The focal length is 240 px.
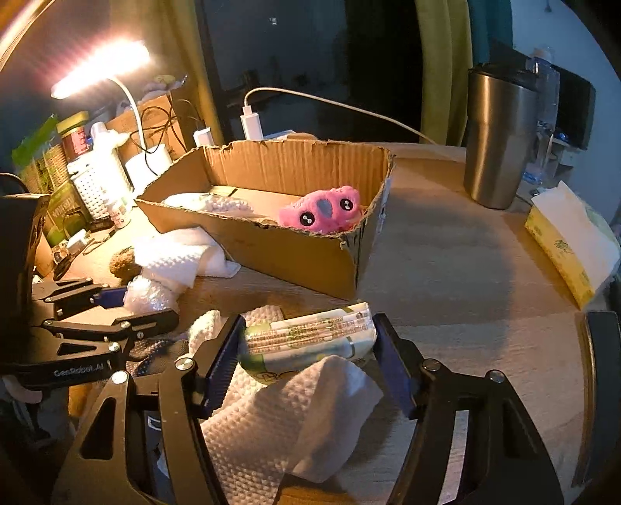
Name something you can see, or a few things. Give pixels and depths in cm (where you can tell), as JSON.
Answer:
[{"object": "pink plush toy", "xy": [321, 211], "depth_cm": 19.3}, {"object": "yellow tissue box", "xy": [562, 244]}, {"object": "steel tumbler", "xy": [496, 140], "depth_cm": 16.4}, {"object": "tissue pack", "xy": [310, 342], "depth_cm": 10.0}, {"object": "white waffle towel", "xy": [280, 423], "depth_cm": 8.5}]

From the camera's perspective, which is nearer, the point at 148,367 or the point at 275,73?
the point at 148,367

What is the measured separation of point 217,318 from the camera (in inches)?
6.33

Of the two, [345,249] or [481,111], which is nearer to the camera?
[345,249]

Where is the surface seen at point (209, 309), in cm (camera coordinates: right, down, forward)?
(-8.0, 4.5, 18.2)

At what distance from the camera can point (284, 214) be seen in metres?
0.201

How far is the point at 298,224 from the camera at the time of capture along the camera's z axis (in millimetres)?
192

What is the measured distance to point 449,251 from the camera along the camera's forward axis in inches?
7.35

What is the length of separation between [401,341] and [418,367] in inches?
0.65

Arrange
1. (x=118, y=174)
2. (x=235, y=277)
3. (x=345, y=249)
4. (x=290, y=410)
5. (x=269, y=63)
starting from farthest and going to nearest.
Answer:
(x=269, y=63), (x=118, y=174), (x=235, y=277), (x=345, y=249), (x=290, y=410)

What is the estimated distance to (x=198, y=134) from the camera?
1.016ft

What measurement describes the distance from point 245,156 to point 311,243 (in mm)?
196

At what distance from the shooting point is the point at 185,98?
0.389 meters

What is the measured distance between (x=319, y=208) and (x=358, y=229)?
0.076 metres

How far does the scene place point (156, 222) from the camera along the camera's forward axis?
233 mm

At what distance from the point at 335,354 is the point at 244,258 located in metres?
0.119

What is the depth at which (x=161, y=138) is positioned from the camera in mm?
372

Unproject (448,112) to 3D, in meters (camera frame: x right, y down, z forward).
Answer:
(0.475, -0.472, 0.590)
